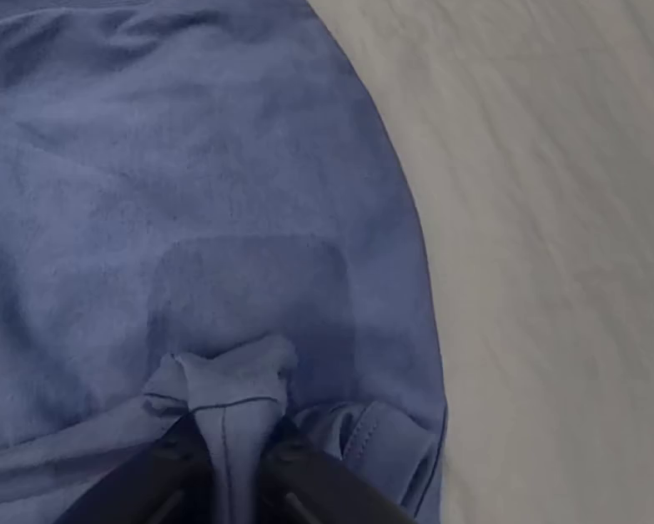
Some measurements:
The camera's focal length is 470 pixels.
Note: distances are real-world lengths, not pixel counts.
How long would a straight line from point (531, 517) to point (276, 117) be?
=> Around 14.7 centimeters.
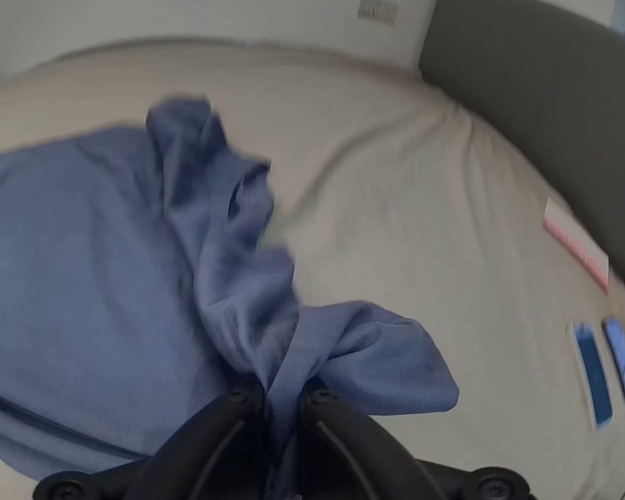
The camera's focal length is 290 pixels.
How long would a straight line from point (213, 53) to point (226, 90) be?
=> Around 39.9 centimeters.
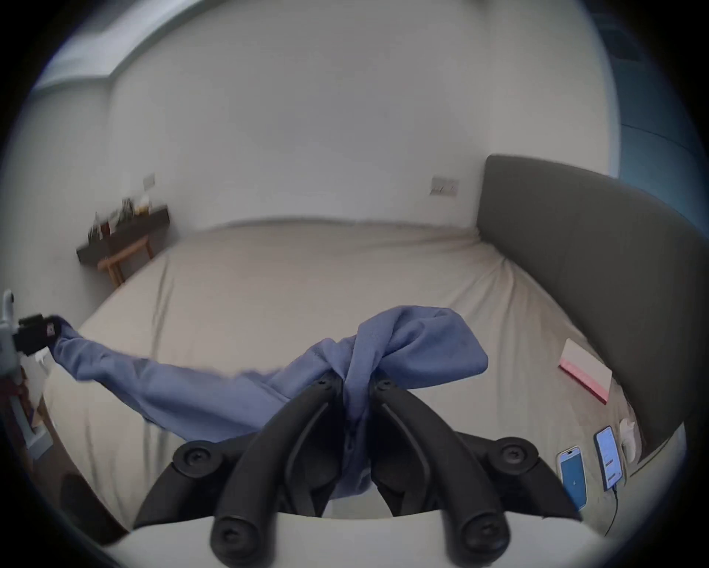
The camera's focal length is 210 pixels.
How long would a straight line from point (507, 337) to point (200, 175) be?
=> Around 181.2 centimeters.
